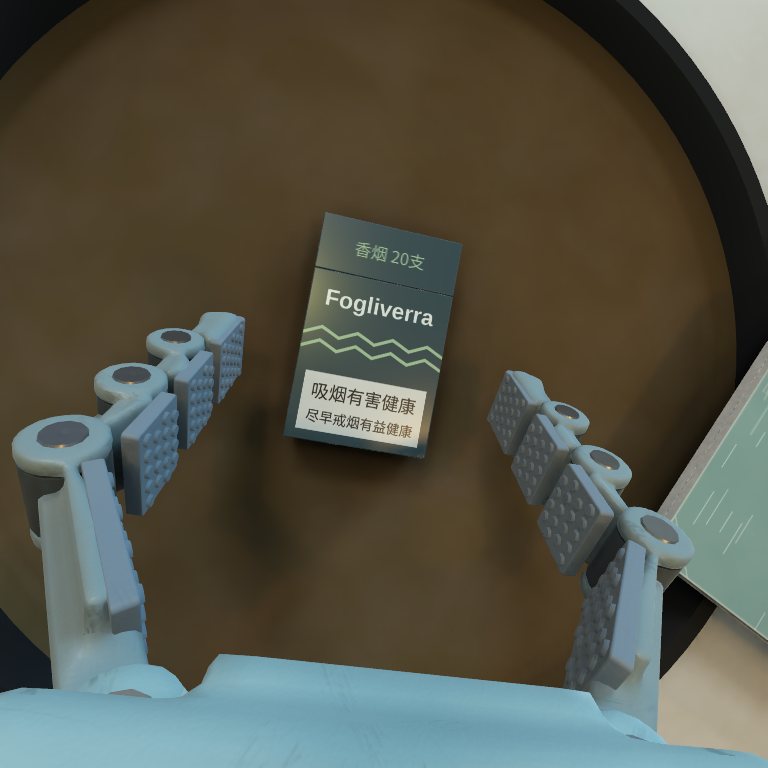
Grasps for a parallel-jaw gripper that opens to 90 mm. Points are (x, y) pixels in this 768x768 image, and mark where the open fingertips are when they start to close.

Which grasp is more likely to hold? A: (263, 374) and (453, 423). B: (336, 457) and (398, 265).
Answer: A

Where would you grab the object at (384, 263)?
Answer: [[278, 323], [457, 359]]

